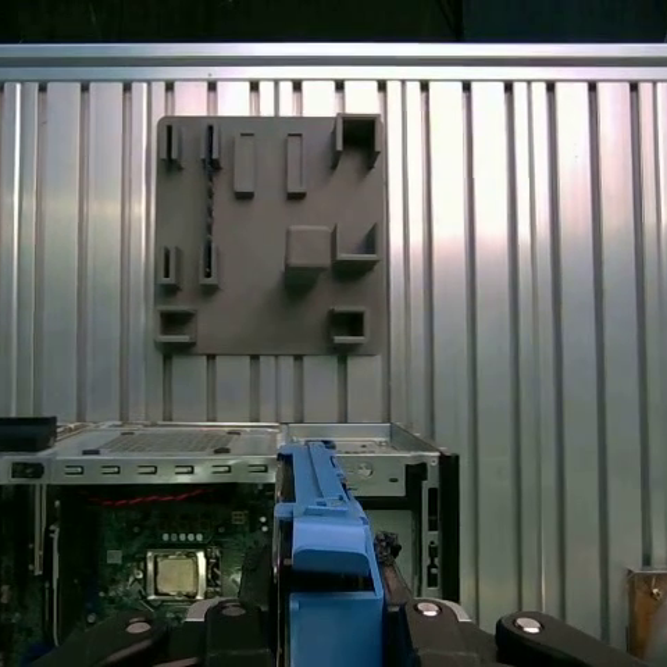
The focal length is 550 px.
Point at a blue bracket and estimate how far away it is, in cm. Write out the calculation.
Position in the image: (338, 621)
Endpoints: (291, 559), (372, 550)
Span in the image = sqrt((372 - 291)^2 + (559 - 550)^2) = 81 px
Physical span: about 1.9 cm
Depth = focal length * physical span / span in the image = 550 * 1.9 / 81 = 12.9 cm
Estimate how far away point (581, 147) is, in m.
0.512
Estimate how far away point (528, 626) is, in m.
0.104
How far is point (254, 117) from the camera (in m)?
0.502
